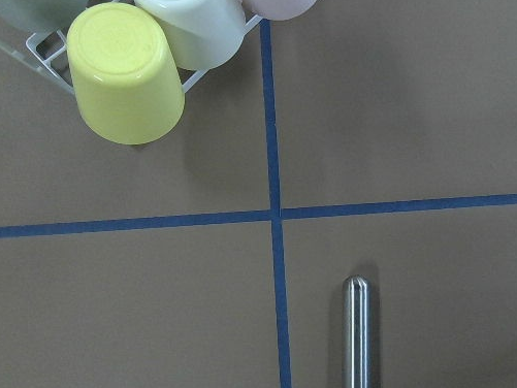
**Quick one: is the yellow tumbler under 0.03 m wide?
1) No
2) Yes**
1

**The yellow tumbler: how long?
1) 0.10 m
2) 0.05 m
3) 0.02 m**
1

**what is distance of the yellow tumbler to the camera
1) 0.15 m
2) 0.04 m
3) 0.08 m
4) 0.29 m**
4

